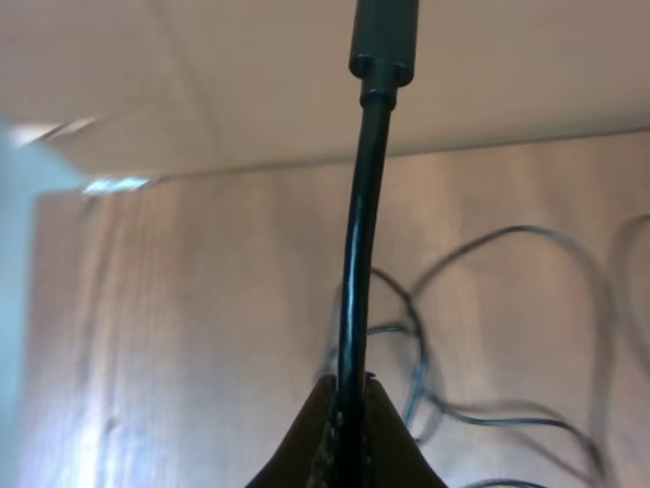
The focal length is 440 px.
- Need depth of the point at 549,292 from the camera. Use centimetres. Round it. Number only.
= 43
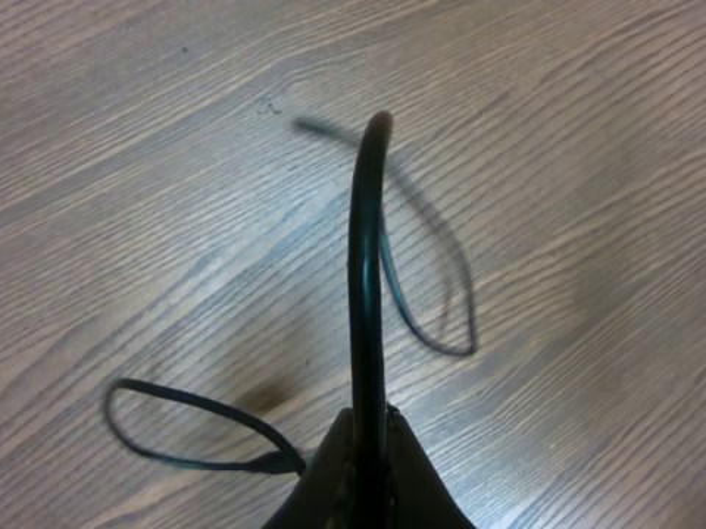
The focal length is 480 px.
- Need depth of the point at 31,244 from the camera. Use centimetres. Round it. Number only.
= 34
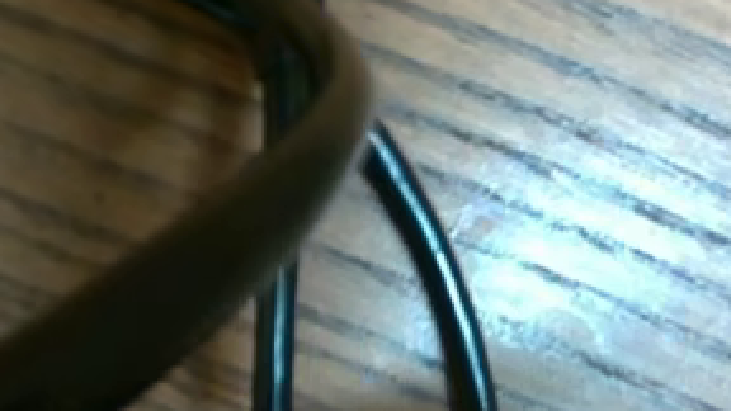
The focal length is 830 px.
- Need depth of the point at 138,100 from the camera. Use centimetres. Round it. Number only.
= 11
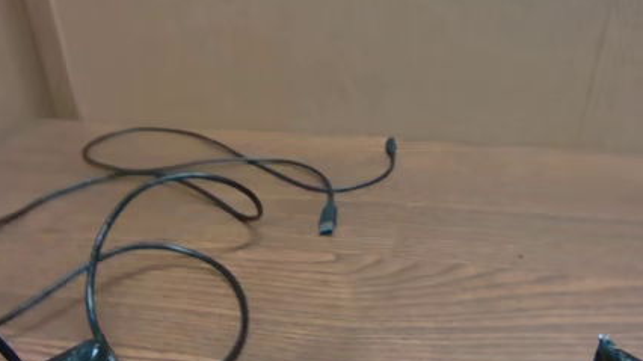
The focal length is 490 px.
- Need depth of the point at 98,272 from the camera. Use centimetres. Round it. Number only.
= 40
